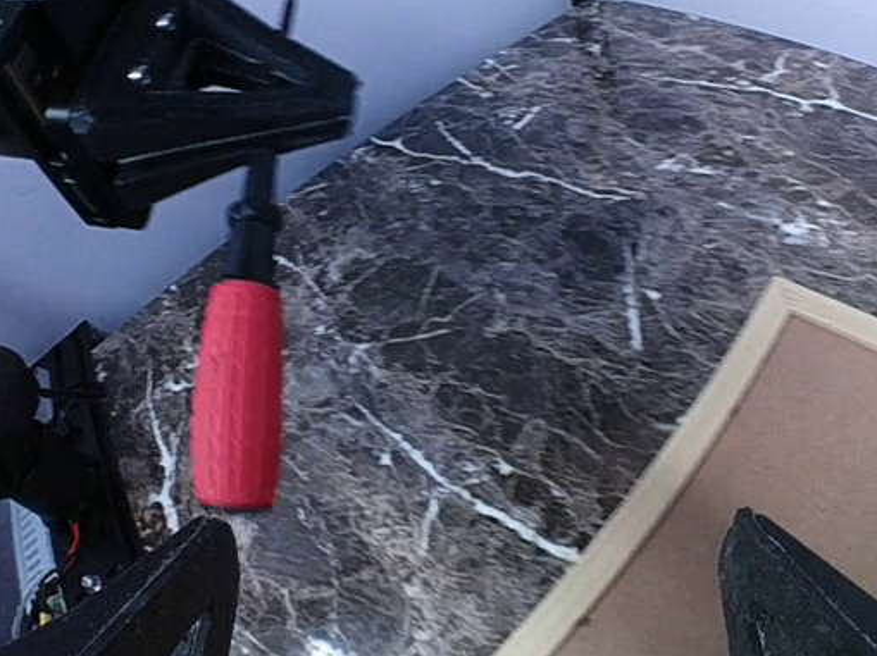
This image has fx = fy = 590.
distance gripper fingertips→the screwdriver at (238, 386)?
Right now, the screwdriver is 7.2 cm from the gripper tips.
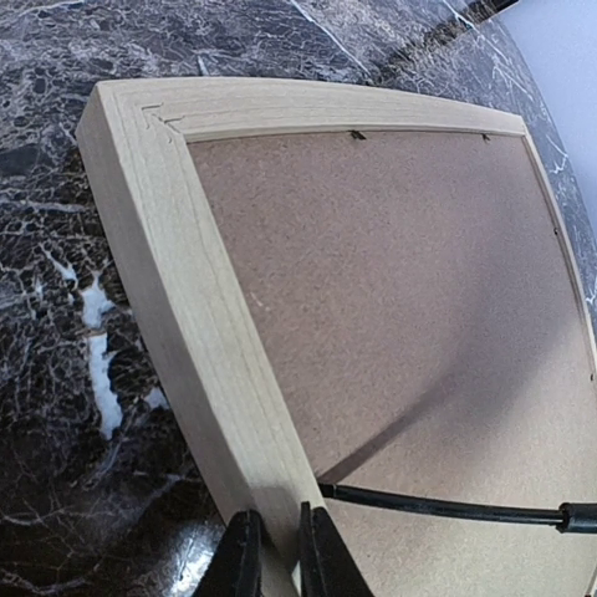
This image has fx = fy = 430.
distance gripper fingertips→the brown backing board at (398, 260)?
Right now, the brown backing board at (398, 260) is 9.9 cm from the gripper tips.
